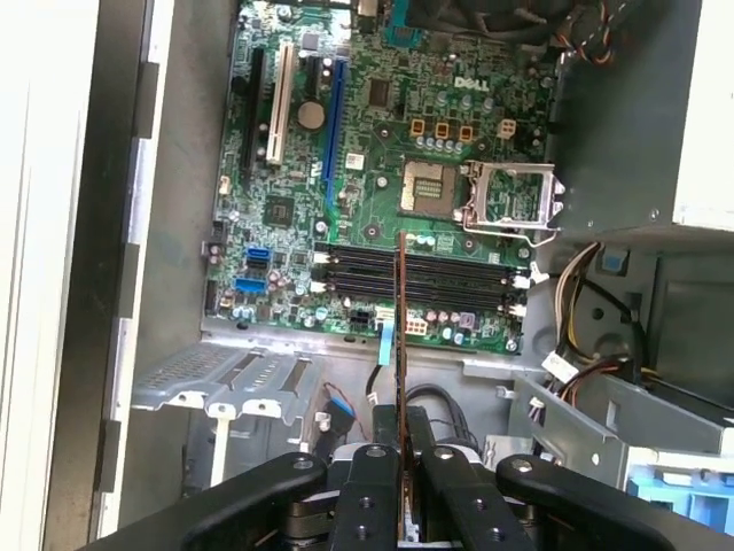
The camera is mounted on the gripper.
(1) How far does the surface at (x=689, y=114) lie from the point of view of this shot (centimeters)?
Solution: 20.7 cm
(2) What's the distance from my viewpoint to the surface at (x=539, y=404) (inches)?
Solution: 12.0 in
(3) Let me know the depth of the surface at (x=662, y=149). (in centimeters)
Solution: 22.3 cm
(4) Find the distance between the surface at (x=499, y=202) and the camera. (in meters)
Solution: 0.348 m
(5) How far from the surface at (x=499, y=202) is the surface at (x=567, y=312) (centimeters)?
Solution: 10.2 cm
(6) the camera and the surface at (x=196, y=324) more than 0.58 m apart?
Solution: no
